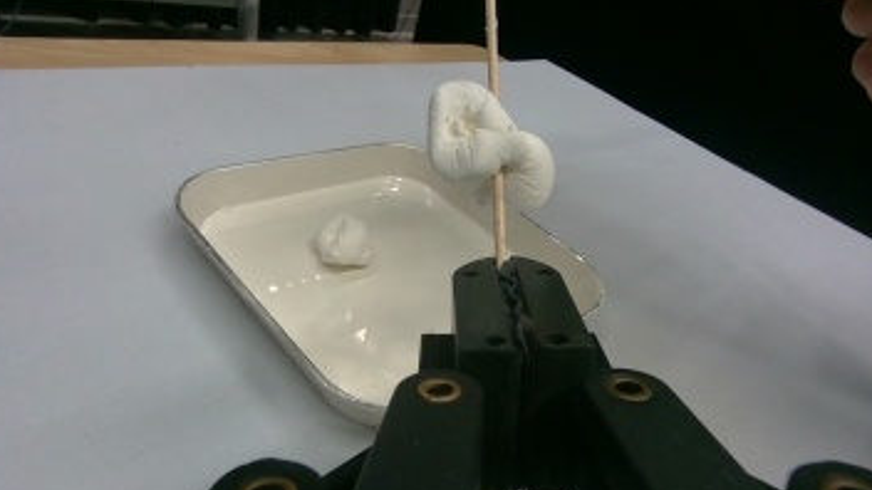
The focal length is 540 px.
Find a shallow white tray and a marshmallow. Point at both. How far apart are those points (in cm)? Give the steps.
Shallow white tray: pixel (348, 318), depth ≈ 21.4 cm
Marshmallow: pixel (340, 243), depth ≈ 23.1 cm
Difference across the image ≈ 3.2 cm
Depth difference = 23.1 − 21.4 = 1.7 cm
Straight-line distance = √(difference across the image² + depth difference²) = √(3.2² + 1.7²) = 3.6 cm
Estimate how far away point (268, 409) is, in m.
0.176
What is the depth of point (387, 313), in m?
0.222
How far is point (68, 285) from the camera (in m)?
0.191
